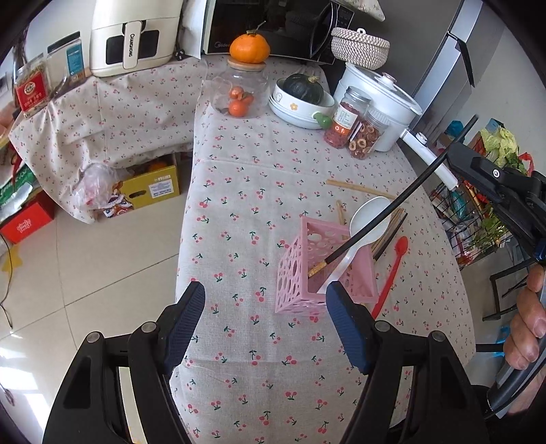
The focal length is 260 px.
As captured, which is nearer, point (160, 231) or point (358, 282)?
point (358, 282)

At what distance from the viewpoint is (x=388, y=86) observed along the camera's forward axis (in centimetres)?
37.5

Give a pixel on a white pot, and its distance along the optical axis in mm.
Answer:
(379, 99), 359 mm

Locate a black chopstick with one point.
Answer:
(410, 187)

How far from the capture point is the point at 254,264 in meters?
0.270

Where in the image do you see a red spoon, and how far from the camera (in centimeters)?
(390,280), 30.0 centimeters

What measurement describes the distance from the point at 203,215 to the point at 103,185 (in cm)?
34.1

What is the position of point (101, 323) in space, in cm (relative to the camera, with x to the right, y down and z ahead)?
(-46.5, 26.2, 41.0)

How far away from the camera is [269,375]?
0.199 meters

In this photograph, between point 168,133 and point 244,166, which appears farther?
point 168,133

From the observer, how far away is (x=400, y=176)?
1.566 feet

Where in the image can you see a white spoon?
(370, 219)

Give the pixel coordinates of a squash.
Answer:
(302,88)

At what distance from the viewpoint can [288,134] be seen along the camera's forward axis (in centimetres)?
43.3

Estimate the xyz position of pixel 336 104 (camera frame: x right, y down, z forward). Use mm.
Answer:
(185, -333, 460)

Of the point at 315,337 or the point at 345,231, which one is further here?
the point at 315,337

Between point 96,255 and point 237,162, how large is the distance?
53.5cm

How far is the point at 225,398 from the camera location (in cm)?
17.2

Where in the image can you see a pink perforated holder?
[297,273]

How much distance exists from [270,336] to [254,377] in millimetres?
55

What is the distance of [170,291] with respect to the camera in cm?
51.8

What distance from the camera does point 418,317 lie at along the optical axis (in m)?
0.276

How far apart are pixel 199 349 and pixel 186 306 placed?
0.162 m
